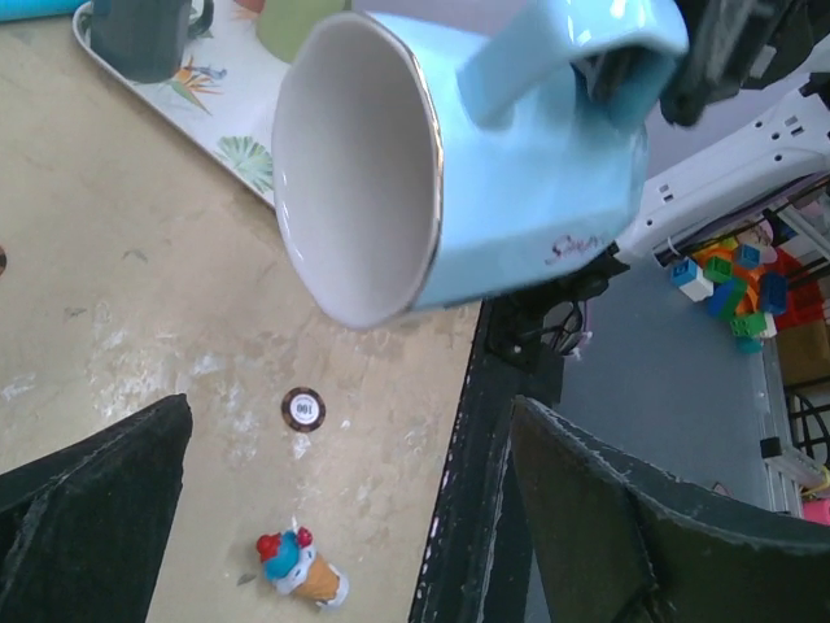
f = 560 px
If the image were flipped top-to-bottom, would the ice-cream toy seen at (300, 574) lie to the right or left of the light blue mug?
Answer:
Left
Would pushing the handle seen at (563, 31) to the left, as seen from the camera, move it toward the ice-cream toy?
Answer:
Yes
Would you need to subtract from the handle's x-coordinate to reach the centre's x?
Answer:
Yes
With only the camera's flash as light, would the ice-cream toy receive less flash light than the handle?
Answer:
Yes
